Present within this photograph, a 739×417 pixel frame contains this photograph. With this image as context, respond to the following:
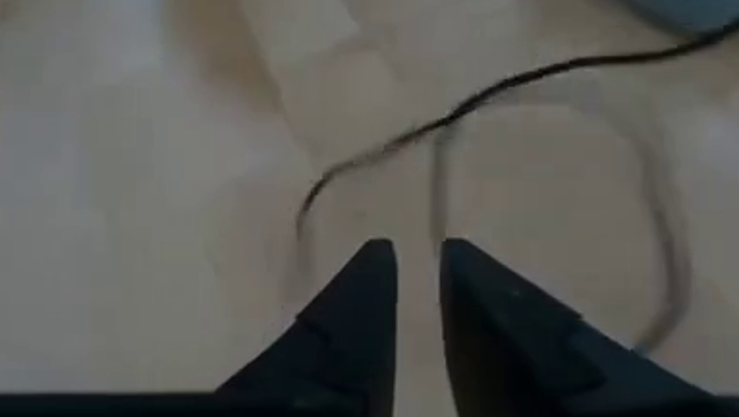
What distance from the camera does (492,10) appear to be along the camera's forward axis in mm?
256

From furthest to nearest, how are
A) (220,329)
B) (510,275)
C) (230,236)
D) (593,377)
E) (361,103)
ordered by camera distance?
(361,103), (230,236), (220,329), (510,275), (593,377)

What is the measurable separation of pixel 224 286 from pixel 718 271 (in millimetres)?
143

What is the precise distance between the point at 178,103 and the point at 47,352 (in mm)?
111

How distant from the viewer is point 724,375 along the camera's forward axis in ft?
0.513

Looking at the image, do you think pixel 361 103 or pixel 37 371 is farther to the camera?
pixel 361 103

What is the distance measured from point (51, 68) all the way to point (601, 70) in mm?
248

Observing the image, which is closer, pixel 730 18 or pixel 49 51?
pixel 730 18

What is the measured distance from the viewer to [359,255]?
0.098 metres

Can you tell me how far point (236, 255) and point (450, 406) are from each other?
84 mm

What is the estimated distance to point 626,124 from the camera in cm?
20.7

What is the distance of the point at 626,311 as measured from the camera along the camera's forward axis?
17.0 cm

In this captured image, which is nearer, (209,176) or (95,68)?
(209,176)

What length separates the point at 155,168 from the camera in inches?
9.37

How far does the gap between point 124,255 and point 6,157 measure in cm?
9.0

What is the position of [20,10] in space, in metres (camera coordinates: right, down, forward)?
(-0.195, -0.110, 0.336)

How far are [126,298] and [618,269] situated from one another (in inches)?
5.96

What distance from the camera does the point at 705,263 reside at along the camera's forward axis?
17.4cm

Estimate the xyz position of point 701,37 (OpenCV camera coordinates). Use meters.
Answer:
(0.121, -0.062, 0.224)

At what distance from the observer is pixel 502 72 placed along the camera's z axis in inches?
9.20

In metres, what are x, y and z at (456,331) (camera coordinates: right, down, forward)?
(0.013, 0.018, 0.094)

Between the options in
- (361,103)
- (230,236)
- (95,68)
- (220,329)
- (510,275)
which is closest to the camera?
(510,275)

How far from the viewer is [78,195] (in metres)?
0.237
